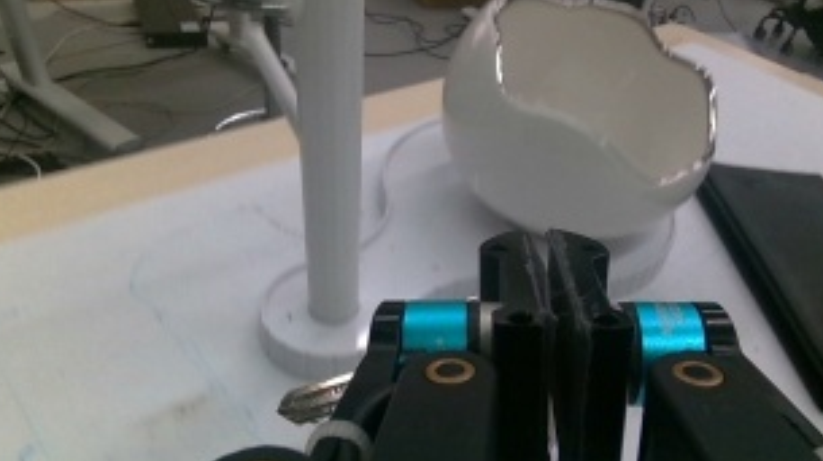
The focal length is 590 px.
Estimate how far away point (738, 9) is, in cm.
323.2
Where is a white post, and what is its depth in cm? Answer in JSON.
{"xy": [327, 141], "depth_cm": 18.5}
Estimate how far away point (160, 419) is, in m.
0.204
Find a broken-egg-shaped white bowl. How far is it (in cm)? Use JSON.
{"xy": [589, 101], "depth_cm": 33.3}
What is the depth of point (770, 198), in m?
0.361
